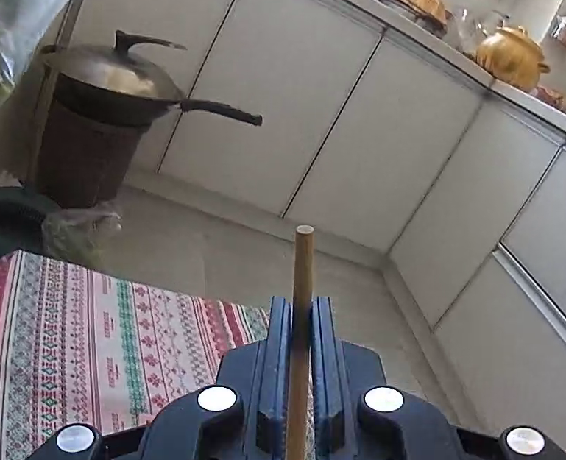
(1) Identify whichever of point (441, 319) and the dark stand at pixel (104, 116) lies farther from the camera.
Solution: point (441, 319)
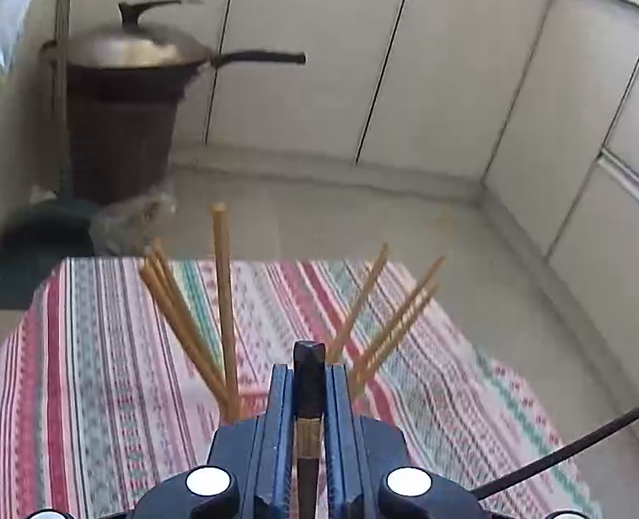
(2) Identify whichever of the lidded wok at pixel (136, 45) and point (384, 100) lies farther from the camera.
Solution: point (384, 100)
